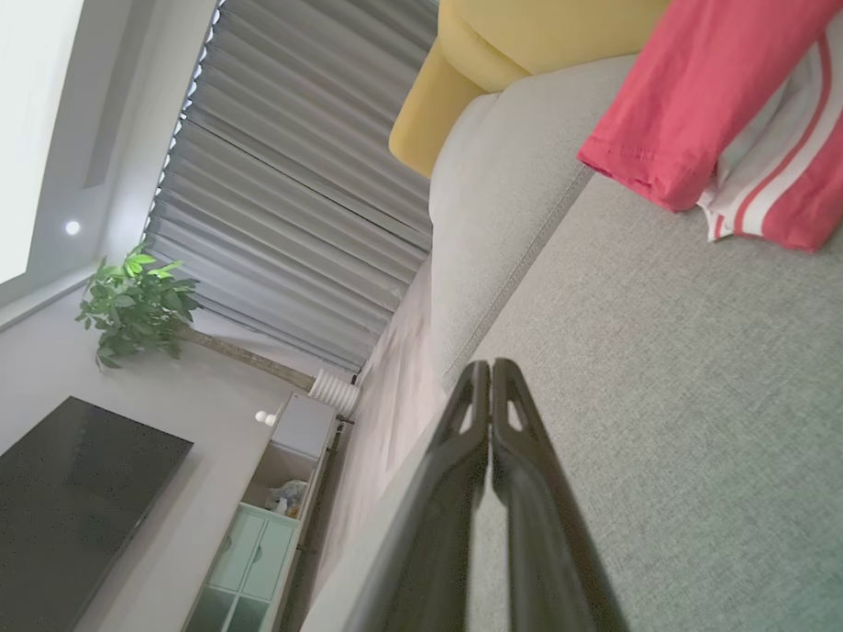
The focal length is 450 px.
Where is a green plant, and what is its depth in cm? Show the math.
Position in the image: (138, 303)
Edge pixels: (114, 368), (155, 262)
Span in pixels = sqrt((155 - 114)**2 + (368 - 262)**2) = 114 px
True span ~ 74.7 cm
Distance from the camera = focal length * true span / span in pixels = 450 * 74.7 / 114 = 294.9 cm
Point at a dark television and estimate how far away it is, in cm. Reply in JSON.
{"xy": [36, 514], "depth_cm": 191.9}
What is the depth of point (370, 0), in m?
2.934
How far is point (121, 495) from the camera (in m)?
2.181
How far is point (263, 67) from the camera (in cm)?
304.7
